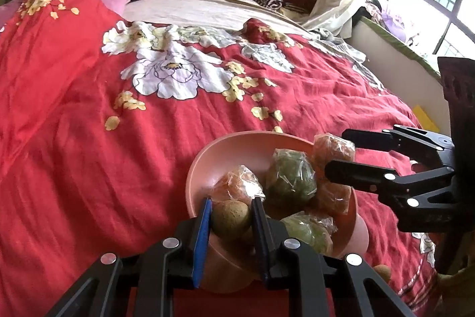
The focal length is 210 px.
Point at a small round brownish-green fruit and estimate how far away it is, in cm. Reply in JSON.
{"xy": [230, 218], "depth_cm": 10.8}
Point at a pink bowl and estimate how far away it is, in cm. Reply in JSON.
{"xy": [193, 173], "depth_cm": 14.9}
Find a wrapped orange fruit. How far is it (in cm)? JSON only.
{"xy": [332, 149], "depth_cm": 14.8}
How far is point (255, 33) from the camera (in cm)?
41.1
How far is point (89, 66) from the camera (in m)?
0.235
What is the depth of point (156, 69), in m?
0.243
